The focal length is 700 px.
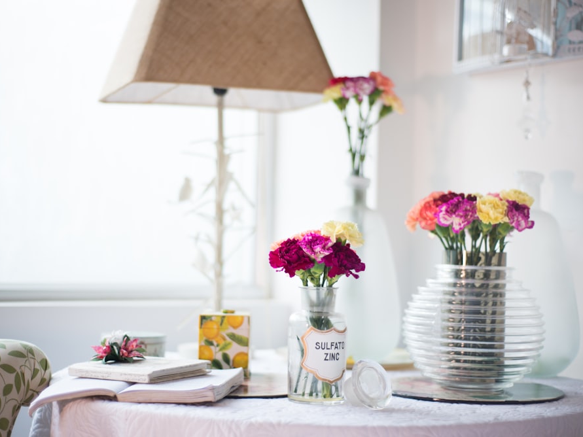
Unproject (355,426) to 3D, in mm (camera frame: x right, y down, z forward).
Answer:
(85, 278, 937)

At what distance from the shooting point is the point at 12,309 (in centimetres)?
170

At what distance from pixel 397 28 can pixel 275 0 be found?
0.50m

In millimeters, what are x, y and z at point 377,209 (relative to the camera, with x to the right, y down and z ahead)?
(227, -25, 1851)

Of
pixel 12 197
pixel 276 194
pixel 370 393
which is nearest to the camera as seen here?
pixel 370 393

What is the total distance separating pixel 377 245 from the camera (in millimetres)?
1521

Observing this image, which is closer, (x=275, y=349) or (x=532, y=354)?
(x=532, y=354)

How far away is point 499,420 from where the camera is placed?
0.99m

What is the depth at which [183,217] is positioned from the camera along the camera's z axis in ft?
6.89

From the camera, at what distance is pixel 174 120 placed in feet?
6.96

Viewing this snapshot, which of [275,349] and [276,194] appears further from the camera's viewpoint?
[276,194]

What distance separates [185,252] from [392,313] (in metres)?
0.82

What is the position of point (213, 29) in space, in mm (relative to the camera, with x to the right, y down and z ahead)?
(-157, -383, 1419)

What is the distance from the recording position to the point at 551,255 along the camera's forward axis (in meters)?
1.43

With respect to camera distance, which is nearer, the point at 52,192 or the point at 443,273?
the point at 443,273

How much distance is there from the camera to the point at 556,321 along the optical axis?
1.40m

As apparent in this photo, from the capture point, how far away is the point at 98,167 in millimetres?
1978

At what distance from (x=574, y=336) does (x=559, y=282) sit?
11 centimetres

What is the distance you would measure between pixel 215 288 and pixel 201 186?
589mm

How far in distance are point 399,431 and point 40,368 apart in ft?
2.28

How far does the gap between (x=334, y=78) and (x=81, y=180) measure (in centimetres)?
81

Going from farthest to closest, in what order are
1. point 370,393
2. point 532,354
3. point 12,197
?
1. point 12,197
2. point 532,354
3. point 370,393

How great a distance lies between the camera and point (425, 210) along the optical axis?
126 cm
